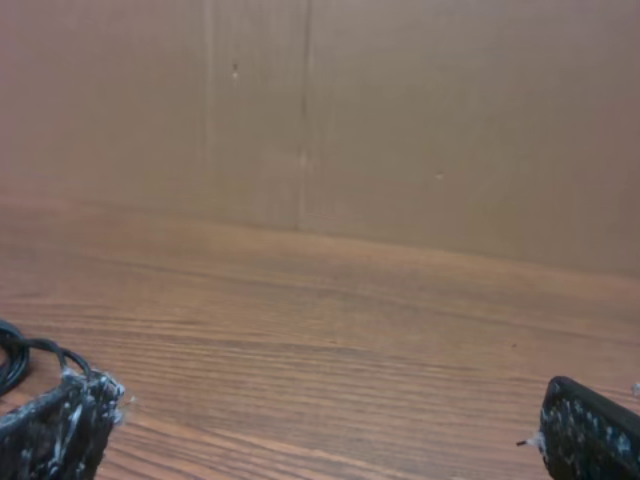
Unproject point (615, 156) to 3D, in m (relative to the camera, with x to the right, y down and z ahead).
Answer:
(0.381, -0.107, 0.541)

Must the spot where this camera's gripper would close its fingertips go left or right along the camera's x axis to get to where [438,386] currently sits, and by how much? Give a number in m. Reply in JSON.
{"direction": "right", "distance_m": 0.099}

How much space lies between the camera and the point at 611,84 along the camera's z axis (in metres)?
0.514

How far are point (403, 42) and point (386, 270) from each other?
0.955 ft

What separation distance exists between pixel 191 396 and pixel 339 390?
11.9cm

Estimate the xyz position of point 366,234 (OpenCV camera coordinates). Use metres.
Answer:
(0.069, -0.009, 0.642)

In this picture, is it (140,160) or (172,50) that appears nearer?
(172,50)

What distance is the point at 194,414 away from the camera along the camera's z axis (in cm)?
33.1

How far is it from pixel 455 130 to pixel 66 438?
1.863ft

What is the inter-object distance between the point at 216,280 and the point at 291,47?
0.318 metres

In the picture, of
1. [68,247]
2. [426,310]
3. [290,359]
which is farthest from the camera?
[68,247]

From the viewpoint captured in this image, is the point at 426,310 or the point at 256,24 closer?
the point at 426,310

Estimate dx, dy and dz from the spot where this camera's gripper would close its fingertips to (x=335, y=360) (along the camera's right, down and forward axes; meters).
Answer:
(0.012, 0.076, 0.300)

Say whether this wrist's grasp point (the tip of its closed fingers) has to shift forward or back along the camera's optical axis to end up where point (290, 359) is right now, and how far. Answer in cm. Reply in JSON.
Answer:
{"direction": "forward", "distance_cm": 29.9}

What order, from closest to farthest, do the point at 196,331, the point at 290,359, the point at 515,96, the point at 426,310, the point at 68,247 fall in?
the point at 290,359 → the point at 196,331 → the point at 426,310 → the point at 515,96 → the point at 68,247

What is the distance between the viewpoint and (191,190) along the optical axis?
67.3 cm

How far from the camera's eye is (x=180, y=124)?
2.093ft

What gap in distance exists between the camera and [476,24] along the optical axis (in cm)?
51.8

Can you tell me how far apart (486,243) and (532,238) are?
0.207 feet

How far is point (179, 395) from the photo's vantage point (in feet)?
1.141

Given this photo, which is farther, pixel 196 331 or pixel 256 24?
pixel 256 24

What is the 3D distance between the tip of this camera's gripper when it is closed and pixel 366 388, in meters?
0.287

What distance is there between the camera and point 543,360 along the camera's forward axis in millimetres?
409

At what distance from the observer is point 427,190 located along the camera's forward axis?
602mm

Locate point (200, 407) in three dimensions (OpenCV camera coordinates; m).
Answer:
(-0.092, 0.130, 0.337)

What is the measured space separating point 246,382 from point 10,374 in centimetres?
18.5

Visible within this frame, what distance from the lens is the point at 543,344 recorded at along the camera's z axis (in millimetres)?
431
